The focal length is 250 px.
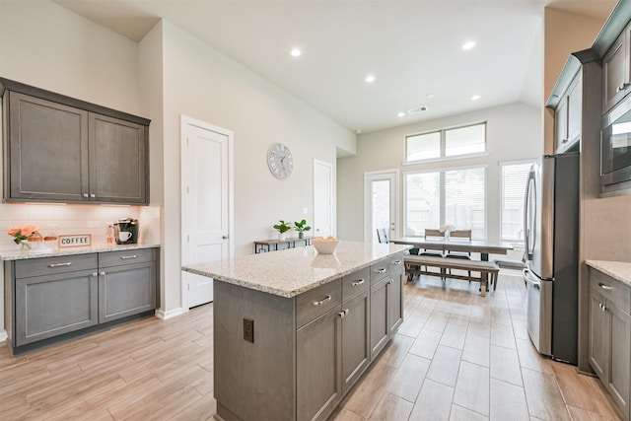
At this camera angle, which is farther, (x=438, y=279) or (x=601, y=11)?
(x=438, y=279)

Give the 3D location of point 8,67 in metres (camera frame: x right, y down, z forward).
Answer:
(-3.01, -1.40, 2.46)

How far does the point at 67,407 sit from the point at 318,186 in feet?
15.8

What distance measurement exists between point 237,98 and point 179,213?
1.97 meters

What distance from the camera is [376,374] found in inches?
76.8

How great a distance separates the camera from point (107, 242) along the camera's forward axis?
10.00 ft

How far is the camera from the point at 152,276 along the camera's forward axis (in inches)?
118

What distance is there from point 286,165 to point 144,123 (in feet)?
7.51

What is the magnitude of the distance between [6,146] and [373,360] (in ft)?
12.1

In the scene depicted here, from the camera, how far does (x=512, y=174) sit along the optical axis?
203 inches

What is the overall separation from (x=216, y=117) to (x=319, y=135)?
269cm

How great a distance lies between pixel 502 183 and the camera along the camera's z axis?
524 cm

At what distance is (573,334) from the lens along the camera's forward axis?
2.08 metres

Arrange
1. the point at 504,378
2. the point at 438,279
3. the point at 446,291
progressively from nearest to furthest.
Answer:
the point at 504,378, the point at 446,291, the point at 438,279

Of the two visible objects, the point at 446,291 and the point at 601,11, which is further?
the point at 446,291

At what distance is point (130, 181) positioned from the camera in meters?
3.02

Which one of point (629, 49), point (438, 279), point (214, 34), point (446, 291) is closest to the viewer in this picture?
point (629, 49)

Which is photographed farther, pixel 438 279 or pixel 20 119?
pixel 438 279

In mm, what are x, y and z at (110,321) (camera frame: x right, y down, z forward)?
(-2206, 1201, 2705)

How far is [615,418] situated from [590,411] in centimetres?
11

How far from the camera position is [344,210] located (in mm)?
7434

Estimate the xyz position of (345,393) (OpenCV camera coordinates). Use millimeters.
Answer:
(194, 1183, 1619)

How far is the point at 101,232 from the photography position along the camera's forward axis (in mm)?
3053
